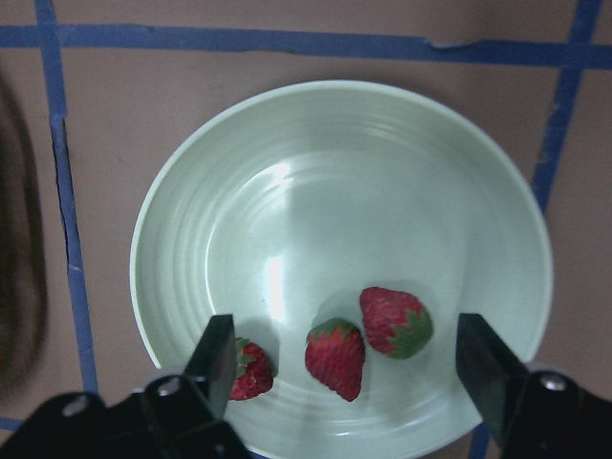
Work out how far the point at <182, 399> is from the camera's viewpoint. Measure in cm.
10.1 cm
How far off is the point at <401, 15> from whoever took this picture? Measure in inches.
7.5 in
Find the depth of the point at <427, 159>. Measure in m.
0.197 m
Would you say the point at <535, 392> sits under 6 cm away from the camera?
no
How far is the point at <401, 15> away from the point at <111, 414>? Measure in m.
0.180 m
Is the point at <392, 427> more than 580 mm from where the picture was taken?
no
